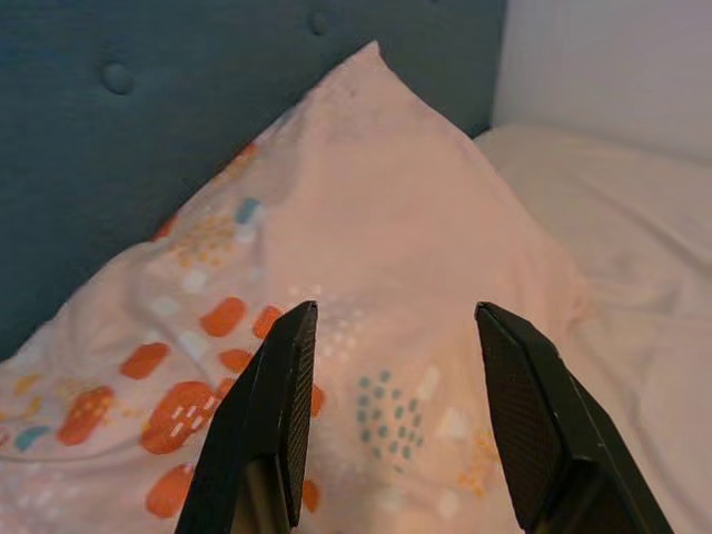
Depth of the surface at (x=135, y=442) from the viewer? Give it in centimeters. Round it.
Roughly 25 centimeters.
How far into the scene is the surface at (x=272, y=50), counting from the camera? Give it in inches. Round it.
Roughly 17 inches from the viewpoint.
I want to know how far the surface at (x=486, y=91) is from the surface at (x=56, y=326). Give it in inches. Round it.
Best guess: 30 inches.
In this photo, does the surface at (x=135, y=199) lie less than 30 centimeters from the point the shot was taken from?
Nope.
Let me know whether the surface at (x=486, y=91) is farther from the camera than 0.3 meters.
Yep.
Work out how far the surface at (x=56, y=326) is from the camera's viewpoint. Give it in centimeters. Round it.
That's 33 centimeters.
